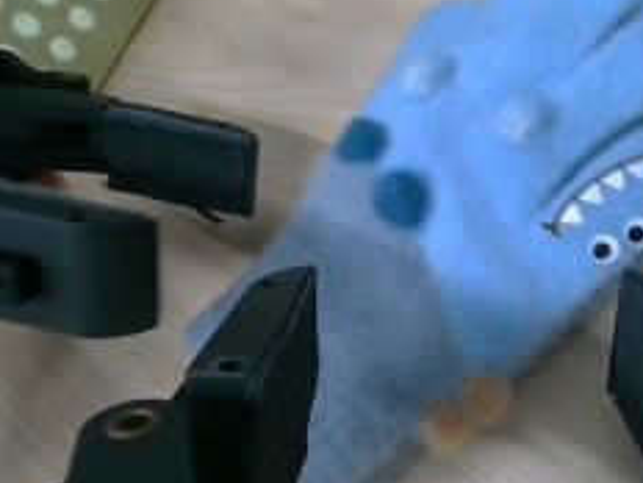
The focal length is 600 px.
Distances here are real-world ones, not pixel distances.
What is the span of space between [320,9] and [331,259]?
11.0 cm

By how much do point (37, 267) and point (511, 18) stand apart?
11.7 centimetres

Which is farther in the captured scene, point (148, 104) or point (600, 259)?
point (148, 104)

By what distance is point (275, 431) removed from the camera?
2.99 inches

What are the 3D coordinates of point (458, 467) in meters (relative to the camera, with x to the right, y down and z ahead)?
(0.030, 0.049, 0.126)

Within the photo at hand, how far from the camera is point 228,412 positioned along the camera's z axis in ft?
0.228

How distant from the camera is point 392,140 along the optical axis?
5.66 inches

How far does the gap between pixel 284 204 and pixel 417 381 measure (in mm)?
83

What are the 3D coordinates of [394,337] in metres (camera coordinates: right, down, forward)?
(0.016, 0.021, 0.130)

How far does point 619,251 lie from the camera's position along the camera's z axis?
113mm

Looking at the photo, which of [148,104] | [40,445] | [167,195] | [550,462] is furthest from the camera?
[148,104]

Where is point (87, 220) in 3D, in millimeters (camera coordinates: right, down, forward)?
(-38, -3, 105)

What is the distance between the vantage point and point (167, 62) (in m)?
0.264

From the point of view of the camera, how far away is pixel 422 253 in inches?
5.27

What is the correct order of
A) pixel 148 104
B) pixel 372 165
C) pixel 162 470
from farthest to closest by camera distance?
1. pixel 148 104
2. pixel 372 165
3. pixel 162 470

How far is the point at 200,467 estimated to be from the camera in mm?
72

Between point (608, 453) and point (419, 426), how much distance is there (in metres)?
0.037

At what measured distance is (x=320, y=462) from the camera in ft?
0.422

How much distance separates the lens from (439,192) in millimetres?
135

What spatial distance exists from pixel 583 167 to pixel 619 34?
0.033m

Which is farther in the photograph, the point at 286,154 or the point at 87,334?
the point at 286,154

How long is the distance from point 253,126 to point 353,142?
75 mm
